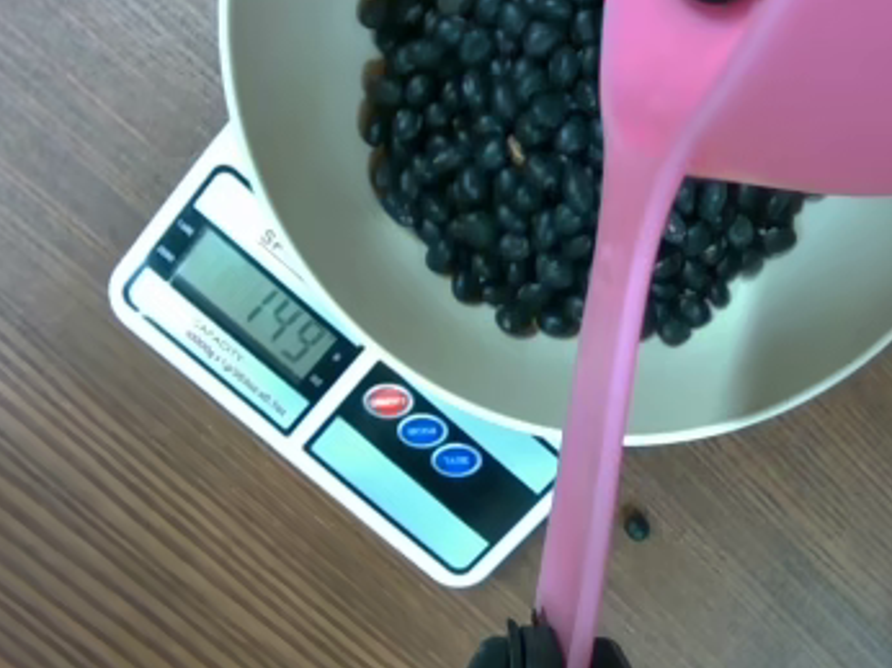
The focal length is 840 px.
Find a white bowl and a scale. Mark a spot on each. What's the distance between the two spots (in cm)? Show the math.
White bowl: at (833, 297), depth ~ 20.8 cm
Scale: at (439, 475), depth ~ 27.0 cm
Offset across the image ~ 11.8 cm
Depth offset = 27.0 - 20.8 = 6.2 cm
Distance = sqrt(offset across the image**2 + depth offset**2) = sqrt(11.8**2 + 6.2**2) = 13.3 cm
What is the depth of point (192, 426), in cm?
28.3
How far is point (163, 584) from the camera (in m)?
0.292
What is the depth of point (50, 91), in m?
0.262
